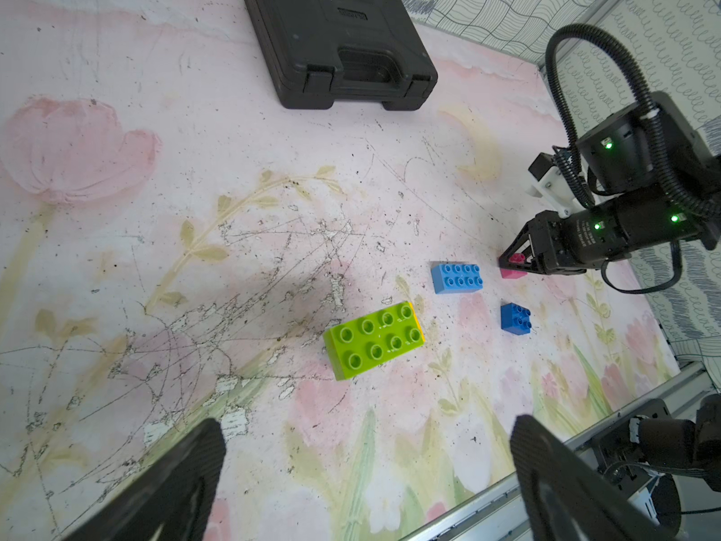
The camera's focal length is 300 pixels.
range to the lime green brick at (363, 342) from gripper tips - 0.103 meters
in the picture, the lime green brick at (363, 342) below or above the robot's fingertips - above
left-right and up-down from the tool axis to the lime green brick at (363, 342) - left by 0.003 meters / down by 0.045 meters
